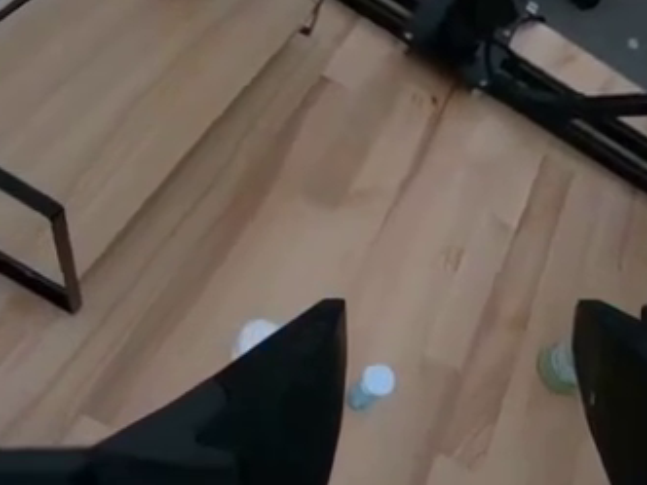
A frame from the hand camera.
measured depth of the surface at (566, 450) - 59 centimeters
measured depth of the surface at (396, 400) - 57 centimeters
measured depth of the surface at (642, 45) - 235 centimeters
measured depth of the surface at (373, 345) - 59 centimeters
measured depth of the surface at (542, 28) - 85 centimeters
measured depth of the surface at (548, 335) - 64 centimeters
distance from camera to the surface at (478, 341) - 62 centimeters
the surface at (566, 450) distance from the surface at (542, 28) - 58 centimeters
